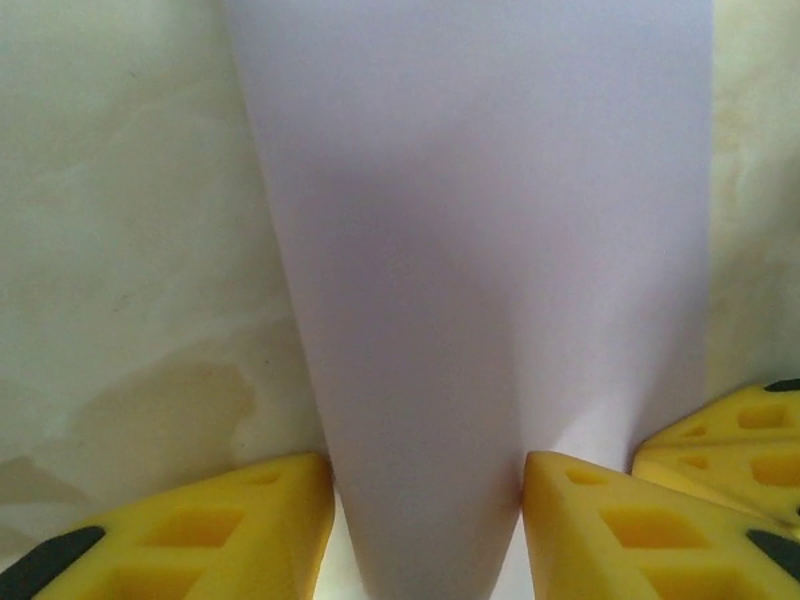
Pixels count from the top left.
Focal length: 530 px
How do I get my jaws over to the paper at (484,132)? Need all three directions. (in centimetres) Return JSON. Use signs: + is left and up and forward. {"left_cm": -1.0, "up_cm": 5.7, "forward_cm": 1.9}
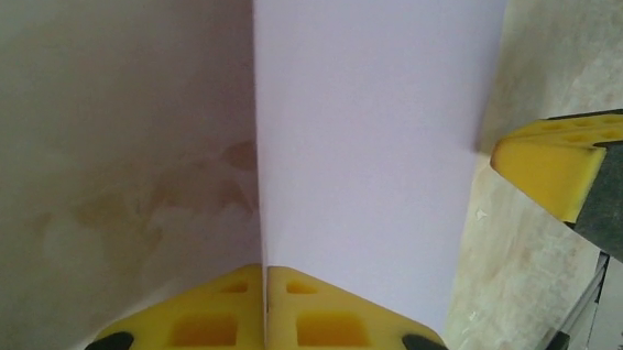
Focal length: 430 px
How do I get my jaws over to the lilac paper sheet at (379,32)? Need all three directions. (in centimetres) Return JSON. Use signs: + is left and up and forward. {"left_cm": -3.5, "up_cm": 4.0, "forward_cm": 6.8}
